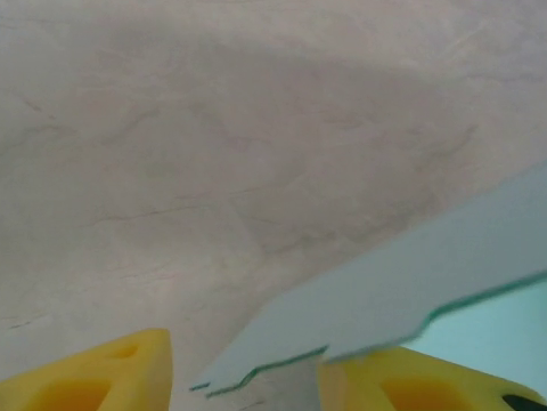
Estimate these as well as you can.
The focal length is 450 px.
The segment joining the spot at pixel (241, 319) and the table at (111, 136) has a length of 126 millimetres.
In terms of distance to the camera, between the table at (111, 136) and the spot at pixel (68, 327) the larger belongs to the table at (111, 136).
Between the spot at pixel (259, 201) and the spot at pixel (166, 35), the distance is 126 millimetres.
